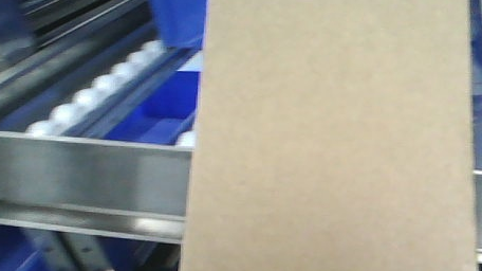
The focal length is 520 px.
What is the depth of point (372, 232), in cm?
9.0
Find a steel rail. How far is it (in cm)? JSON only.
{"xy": [70, 178], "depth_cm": 48.7}
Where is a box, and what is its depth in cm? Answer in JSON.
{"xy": [330, 131], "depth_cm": 9.5}
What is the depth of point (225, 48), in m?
0.10
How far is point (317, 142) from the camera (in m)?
0.09
